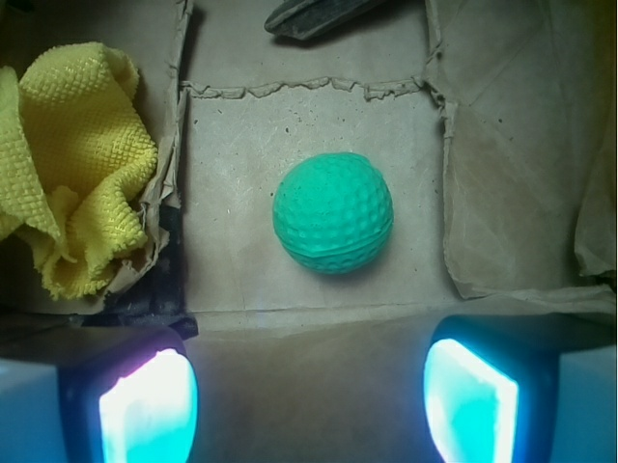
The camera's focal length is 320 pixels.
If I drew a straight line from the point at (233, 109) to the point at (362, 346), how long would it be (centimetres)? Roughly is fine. Best guess: 10 centimetres.
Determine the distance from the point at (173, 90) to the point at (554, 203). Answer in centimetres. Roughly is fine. It comes to 15 centimetres.
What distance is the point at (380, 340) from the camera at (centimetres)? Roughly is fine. Around 11 centimetres.
